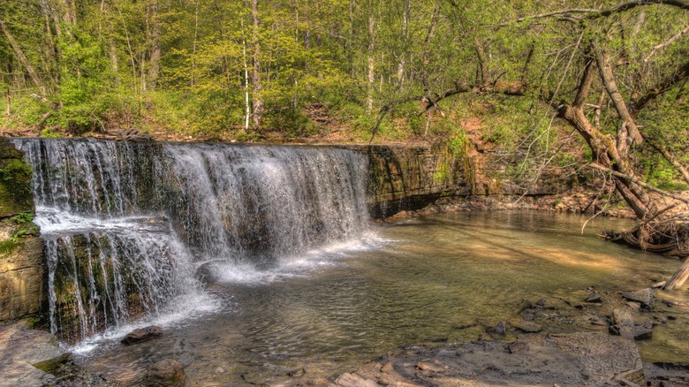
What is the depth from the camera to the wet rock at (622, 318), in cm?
514.6
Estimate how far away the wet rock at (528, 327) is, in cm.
518.0
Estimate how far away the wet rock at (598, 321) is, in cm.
532.4
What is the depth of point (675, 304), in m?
5.945
